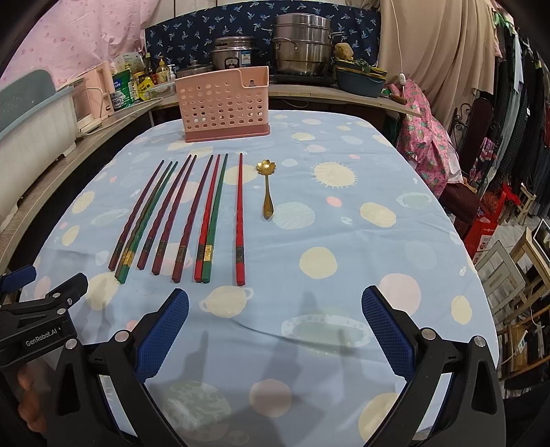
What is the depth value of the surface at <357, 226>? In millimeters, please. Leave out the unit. 225
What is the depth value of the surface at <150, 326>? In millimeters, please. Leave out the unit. 71
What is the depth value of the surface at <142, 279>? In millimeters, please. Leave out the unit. 179
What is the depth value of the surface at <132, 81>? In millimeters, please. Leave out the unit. 692
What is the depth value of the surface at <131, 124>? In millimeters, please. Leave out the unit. 543
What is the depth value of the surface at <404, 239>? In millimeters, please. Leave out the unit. 209
